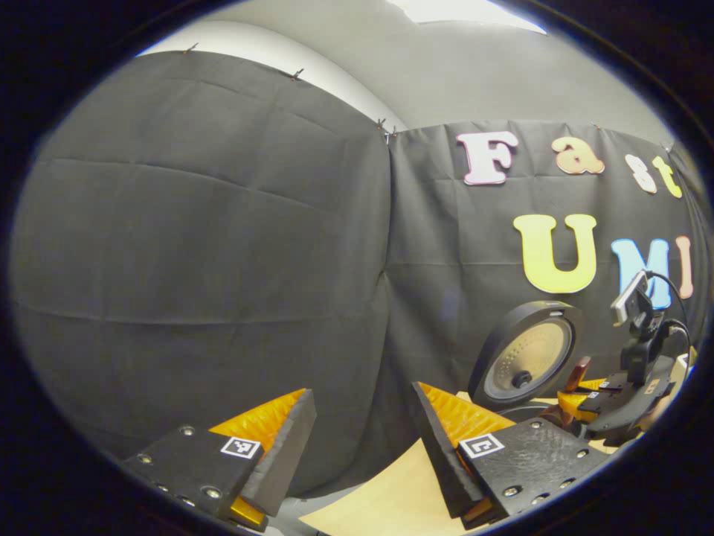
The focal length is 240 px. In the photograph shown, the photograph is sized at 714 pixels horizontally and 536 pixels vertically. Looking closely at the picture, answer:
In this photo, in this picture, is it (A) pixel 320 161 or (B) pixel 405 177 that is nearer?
(A) pixel 320 161

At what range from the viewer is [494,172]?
34.84 inches

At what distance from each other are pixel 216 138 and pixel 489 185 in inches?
43.08

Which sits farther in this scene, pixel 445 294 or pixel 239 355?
pixel 445 294

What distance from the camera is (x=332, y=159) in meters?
0.902

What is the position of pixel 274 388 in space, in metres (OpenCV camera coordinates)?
(-0.257, 0.422, 0.619)

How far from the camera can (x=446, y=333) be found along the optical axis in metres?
0.883

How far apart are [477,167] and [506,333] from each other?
95.5 centimetres

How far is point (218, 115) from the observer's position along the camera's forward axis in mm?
529

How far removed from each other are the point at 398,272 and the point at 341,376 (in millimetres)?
552

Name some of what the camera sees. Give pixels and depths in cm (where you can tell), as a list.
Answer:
- cloth wall (198, 283): 51.7 cm
- table (390, 499)

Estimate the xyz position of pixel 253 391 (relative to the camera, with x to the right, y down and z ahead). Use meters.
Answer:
(-0.312, 0.417, 0.570)

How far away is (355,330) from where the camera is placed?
0.887 meters

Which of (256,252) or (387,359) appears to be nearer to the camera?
(256,252)

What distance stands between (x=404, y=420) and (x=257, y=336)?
87.6 centimetres

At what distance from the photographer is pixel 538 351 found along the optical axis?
1.238ft

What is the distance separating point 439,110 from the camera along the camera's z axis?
220.6 centimetres

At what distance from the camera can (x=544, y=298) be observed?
2.248ft
